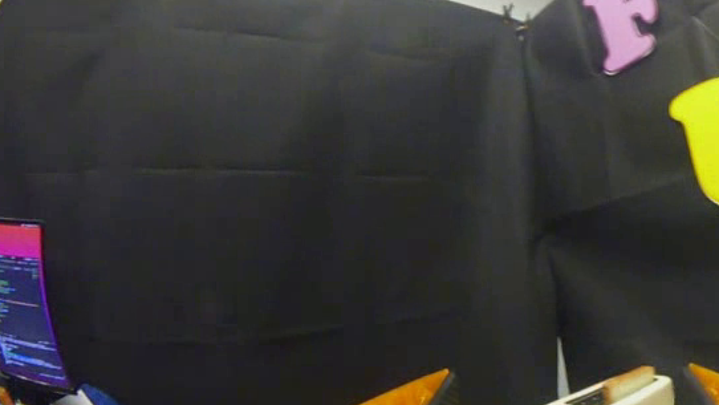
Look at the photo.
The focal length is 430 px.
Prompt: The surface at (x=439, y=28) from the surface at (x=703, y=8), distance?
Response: approx 723 mm

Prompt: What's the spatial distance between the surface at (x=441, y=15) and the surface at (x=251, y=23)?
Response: I get 557 mm.

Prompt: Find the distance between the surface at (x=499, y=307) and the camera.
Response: Depth: 932 mm.

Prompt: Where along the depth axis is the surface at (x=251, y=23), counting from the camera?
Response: 1022 mm.

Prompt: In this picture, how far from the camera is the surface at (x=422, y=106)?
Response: Approximately 1057 mm.

